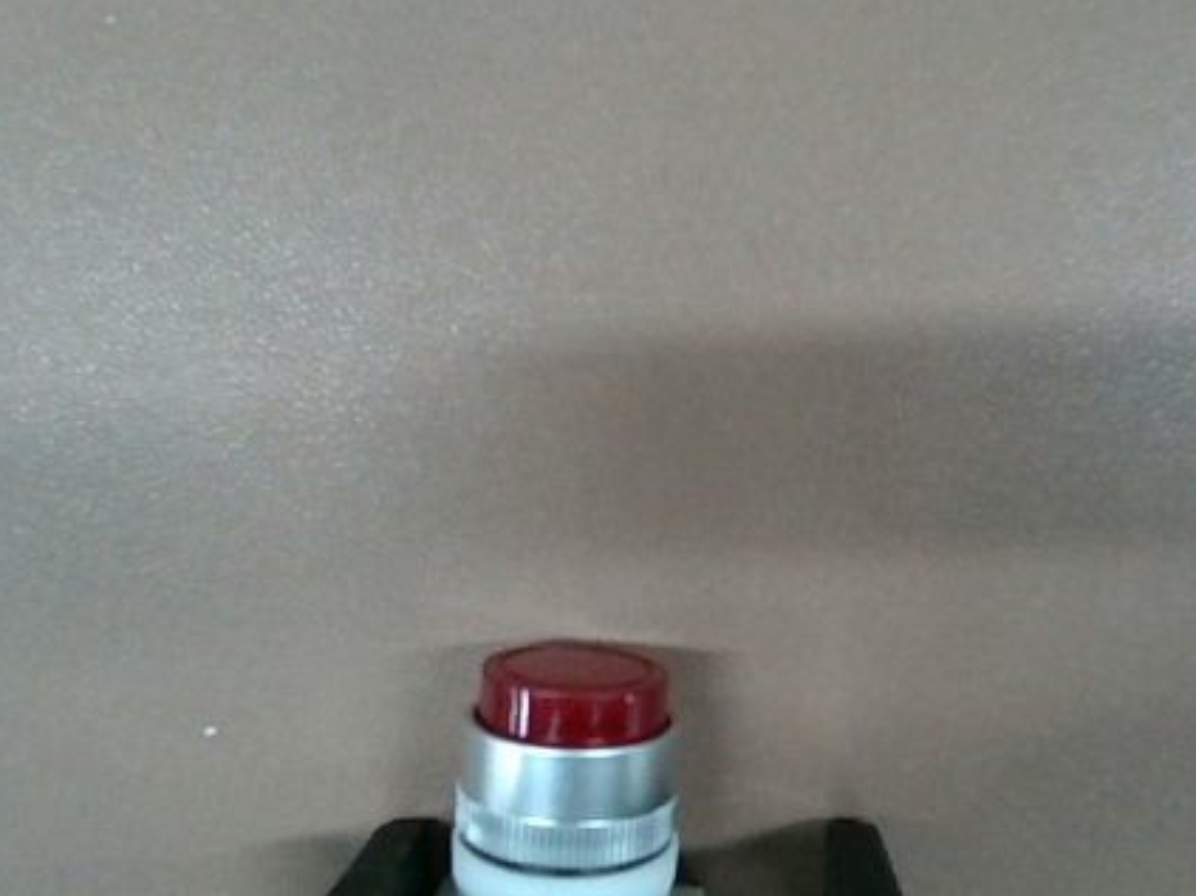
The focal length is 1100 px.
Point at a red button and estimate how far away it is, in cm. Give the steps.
Pixel: (564, 693)
Opposite edges: (482, 695), (665, 695)
Size in pixels = 665 - 482 = 183 px
True size: about 2.2 cm
Distance = focal length * true size / size in pixels = 1100 * 2.2 / 183 = 13.2 cm
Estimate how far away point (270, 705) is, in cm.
15.0
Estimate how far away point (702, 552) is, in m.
0.148
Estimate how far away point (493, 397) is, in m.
0.145
